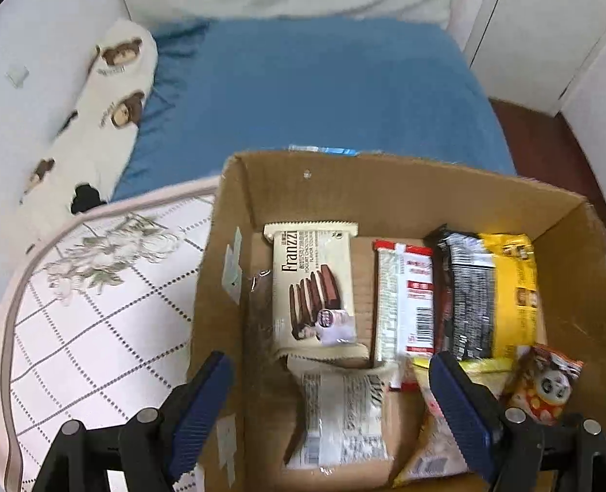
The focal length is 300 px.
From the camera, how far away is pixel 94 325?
0.217 metres

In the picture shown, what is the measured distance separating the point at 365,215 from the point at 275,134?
563 millimetres

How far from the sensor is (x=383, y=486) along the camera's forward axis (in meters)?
0.174

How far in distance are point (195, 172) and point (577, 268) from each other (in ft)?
2.485

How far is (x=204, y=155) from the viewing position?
0.717m

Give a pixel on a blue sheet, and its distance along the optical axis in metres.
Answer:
(318, 89), 0.784 metres

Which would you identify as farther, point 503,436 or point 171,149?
point 171,149

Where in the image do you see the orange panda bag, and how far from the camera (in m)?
[543,383], 0.178 m

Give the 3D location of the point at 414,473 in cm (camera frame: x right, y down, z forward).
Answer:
(7.9, 16.6, 16.1)

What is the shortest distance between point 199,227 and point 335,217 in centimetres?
13.2

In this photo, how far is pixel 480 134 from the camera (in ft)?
2.311

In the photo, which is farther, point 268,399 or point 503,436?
point 268,399

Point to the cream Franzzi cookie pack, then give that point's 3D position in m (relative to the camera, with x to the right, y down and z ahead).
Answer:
(313,286), at (0.007, 0.029, 0.219)

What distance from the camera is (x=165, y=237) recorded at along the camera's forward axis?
0.272 m

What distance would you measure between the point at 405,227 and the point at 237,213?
5.70 inches

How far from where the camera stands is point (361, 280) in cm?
25.0

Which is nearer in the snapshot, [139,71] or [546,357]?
[546,357]

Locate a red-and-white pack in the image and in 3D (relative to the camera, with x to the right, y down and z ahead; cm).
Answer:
(407, 303), at (8.8, 4.8, 23.9)

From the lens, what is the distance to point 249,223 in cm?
24.1

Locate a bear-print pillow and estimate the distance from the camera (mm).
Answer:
(104, 104), 720 mm

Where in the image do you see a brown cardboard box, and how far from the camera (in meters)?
[366, 186], 0.210 meters

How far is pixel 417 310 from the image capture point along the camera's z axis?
23.8 centimetres

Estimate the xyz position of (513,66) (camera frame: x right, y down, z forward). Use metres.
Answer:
(1.128, -1.040, 1.131)
